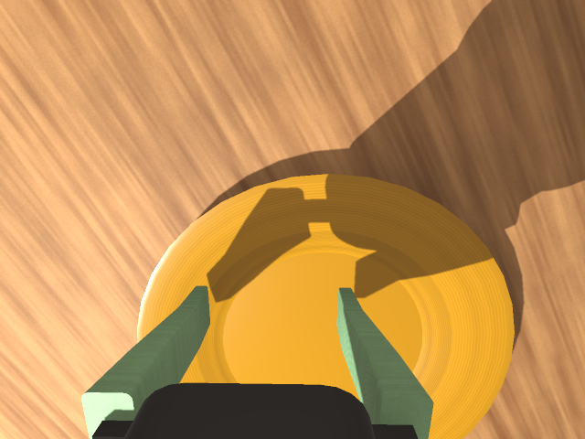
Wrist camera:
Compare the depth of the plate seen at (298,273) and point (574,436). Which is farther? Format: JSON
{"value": "point (574,436)"}

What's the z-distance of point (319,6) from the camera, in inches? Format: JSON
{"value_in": 5.5}

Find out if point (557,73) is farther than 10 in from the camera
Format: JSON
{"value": false}

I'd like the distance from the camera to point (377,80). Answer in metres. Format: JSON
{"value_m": 0.147}

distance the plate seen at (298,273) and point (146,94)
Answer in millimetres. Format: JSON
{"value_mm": 108}

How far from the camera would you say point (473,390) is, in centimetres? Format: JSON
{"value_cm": 17.9}

